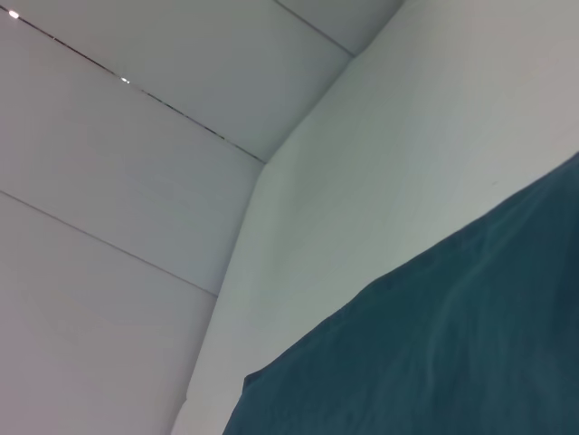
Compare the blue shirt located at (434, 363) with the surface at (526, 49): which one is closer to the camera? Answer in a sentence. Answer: I'd say the blue shirt located at (434, 363).
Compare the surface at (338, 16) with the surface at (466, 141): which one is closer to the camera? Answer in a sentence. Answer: I'd say the surface at (466, 141).
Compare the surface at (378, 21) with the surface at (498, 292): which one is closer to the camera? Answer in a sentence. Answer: I'd say the surface at (498, 292).
